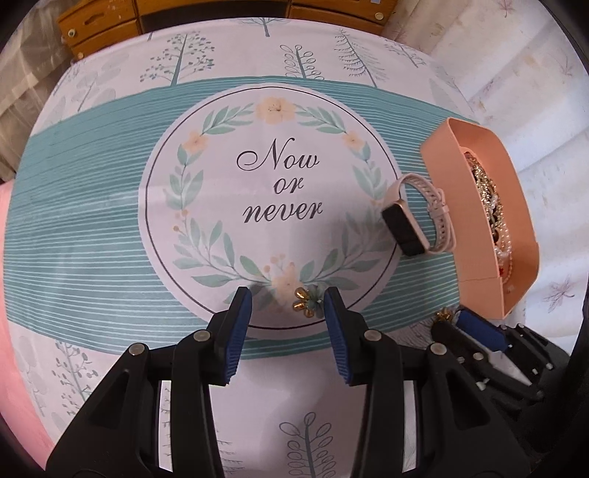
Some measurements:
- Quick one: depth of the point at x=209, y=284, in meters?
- Roughly 0.130 meters.
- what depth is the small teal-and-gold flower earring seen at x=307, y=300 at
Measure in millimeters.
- Roughly 137 millimeters.
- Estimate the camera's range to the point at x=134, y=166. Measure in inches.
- Roughly 5.5 inches.
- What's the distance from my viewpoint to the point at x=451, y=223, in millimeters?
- Roughly 150 millimeters.
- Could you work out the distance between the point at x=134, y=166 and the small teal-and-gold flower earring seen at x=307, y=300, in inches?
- Roughly 6.3 inches.
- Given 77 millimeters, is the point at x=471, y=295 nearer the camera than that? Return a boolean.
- False
